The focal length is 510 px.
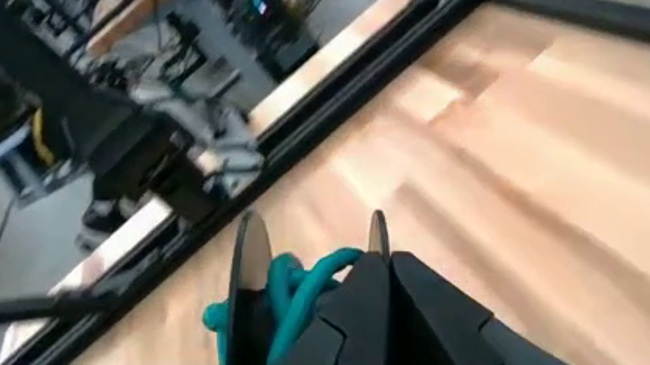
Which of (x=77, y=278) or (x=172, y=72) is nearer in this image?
(x=77, y=278)

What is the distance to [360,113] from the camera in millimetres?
521

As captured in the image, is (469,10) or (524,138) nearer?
(524,138)

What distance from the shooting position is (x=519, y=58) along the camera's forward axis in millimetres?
428

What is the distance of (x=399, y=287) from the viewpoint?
0.08 metres

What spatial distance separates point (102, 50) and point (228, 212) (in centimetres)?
152.7

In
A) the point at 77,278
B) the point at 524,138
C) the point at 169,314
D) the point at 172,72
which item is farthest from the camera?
the point at 172,72

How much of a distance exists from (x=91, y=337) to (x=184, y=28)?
1.80 meters

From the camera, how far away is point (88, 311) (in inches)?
20.61

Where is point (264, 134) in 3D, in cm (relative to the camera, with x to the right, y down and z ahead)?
(-6.9, -5.4, 57.4)

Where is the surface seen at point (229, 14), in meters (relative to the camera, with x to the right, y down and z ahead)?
(-0.431, -0.761, 2.295)

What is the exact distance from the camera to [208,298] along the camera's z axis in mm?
473

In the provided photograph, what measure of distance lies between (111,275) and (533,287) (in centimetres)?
45.5

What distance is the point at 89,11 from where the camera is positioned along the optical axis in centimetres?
212.0

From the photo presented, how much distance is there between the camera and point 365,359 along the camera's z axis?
60 mm

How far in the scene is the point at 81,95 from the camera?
0.44m

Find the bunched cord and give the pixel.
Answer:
[329,279]

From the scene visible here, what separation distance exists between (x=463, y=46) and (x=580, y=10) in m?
0.11
